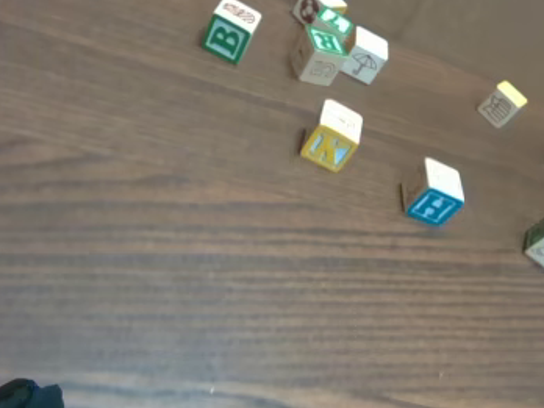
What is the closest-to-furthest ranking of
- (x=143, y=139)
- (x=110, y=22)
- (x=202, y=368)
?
(x=202, y=368), (x=143, y=139), (x=110, y=22)

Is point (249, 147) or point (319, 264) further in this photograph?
point (249, 147)

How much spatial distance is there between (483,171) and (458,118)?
0.068 m

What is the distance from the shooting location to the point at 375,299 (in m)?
0.294

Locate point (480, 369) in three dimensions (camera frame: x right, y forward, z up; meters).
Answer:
(0.125, 0.293, -0.099)

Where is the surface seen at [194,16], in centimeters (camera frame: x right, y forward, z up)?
(-5.9, 40.3, 14.5)

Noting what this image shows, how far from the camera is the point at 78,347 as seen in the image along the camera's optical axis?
0.688 ft

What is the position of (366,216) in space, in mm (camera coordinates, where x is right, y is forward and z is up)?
(63, 338, -9)

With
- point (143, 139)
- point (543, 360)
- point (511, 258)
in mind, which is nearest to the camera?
point (143, 139)

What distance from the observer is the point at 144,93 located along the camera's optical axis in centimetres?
32.4

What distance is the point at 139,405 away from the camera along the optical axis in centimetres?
20.5

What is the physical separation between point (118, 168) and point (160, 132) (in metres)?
0.041

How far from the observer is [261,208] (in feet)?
0.992

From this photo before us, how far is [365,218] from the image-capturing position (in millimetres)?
336

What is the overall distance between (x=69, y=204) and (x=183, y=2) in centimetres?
22.5

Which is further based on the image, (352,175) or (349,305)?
(352,175)

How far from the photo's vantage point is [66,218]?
0.807 feet

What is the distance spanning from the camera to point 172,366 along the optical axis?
0.221 meters

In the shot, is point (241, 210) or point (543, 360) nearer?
point (241, 210)

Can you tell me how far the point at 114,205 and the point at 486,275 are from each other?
9.99 inches

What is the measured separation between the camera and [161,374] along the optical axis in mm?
217

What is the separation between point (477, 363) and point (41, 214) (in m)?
0.255

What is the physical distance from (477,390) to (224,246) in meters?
0.167
